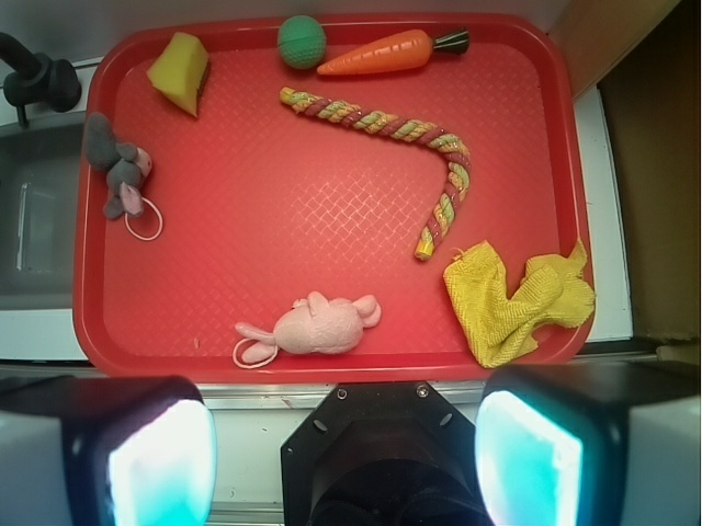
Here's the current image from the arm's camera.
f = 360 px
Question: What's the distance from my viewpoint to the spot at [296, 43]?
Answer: Roughly 31.3 cm

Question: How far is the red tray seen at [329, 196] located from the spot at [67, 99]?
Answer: Roughly 29.1 cm

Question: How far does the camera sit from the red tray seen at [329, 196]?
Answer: Roughly 32.5 cm

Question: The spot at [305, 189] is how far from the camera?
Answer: Roughly 32.6 cm

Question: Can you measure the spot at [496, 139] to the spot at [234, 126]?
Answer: Roughly 24.2 cm

